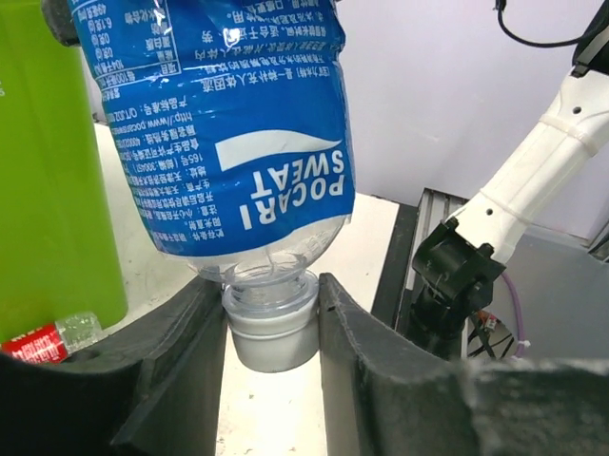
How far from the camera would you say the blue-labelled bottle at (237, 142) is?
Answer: 8.9 cm
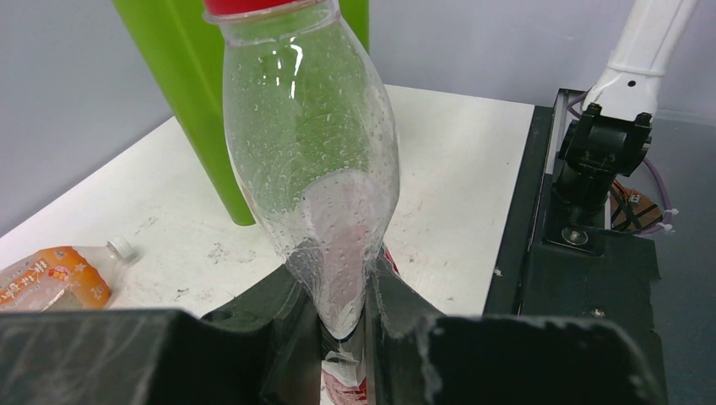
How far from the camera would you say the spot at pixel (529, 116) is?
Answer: 67.4 cm
